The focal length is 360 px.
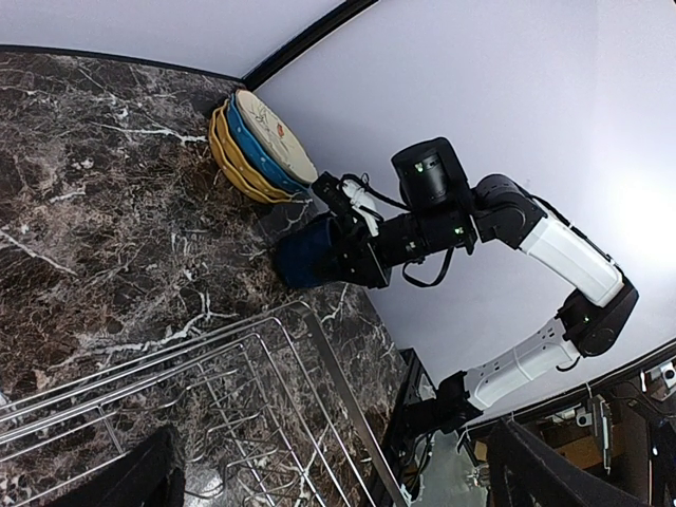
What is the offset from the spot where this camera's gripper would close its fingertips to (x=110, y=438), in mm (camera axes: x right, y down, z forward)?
(-174, 90, 131)

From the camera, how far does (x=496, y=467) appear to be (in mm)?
84

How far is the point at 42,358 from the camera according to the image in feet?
0.68

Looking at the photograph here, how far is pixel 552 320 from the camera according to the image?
1.546 feet

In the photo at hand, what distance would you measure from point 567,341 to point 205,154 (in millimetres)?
587

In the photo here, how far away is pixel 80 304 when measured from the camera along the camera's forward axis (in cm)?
25.5

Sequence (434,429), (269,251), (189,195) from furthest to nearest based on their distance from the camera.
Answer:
(434,429)
(269,251)
(189,195)

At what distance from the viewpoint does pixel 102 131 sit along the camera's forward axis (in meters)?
0.34

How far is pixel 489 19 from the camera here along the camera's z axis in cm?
56.6

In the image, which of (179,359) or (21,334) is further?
(179,359)

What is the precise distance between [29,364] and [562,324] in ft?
2.02

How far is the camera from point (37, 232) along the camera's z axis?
0.24m

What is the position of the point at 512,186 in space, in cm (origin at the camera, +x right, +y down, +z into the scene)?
(21.4, -8.0, 38.0)

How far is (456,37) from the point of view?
601 mm

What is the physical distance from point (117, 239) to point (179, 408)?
0.563ft

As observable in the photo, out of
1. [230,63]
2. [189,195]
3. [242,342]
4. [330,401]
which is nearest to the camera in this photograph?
[242,342]

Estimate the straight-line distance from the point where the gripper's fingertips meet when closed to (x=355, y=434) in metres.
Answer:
0.45

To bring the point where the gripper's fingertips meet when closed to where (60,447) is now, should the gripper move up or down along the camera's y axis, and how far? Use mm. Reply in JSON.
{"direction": "down", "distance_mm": 85}

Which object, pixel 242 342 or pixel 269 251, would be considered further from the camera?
pixel 269 251

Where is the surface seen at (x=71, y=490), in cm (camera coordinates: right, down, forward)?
(-18.4, 16.9, 17.5)

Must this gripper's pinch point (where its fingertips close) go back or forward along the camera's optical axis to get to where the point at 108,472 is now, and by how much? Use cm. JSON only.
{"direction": "back", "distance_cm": 3.1}

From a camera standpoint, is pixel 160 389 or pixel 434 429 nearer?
pixel 160 389

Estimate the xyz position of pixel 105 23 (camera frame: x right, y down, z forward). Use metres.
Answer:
(-0.297, -0.307, 0.349)

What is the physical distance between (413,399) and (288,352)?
35.2 centimetres

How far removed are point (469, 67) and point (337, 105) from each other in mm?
287

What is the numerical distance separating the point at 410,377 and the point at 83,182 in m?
0.68

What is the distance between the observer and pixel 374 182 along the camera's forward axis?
0.74 meters
